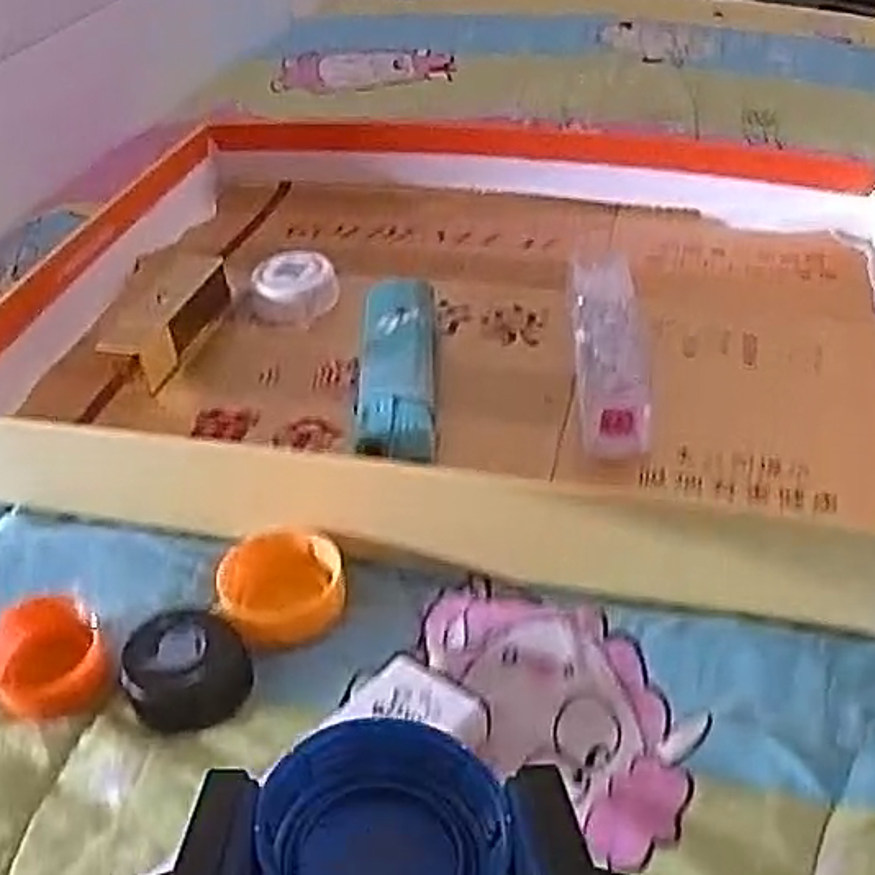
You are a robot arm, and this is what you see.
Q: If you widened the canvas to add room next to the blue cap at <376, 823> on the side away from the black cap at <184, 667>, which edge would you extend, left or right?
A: right
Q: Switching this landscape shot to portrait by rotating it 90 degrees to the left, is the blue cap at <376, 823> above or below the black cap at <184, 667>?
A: above
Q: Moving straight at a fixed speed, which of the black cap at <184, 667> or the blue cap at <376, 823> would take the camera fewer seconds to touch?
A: the blue cap
